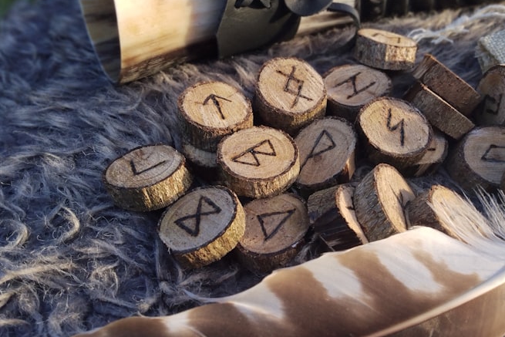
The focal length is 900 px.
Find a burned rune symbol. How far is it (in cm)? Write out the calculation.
Pixel: (198, 216)
Edge pixels: (183, 229), (213, 202)
Apparent size = sqrt((213 - 183)^2 + (229 - 202)^2) = 40 px
True size: about 1.3 cm
Distance from the camera = focal length * true size / apparent size = 900 * 1.3 / 40 = 29.2 cm
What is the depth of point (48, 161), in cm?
30.7
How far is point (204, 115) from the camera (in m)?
0.302
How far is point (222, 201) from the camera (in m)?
0.285
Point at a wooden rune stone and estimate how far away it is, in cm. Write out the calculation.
Pixel: (147, 178)
Edge pixels: (105, 186), (188, 170)
Apparent size = sqrt((188 - 105)^2 + (186 - 170)^2) = 85 px
True size: about 2.7 cm
Distance from the camera = focal length * true size / apparent size = 900 * 2.7 / 85 = 28.6 cm
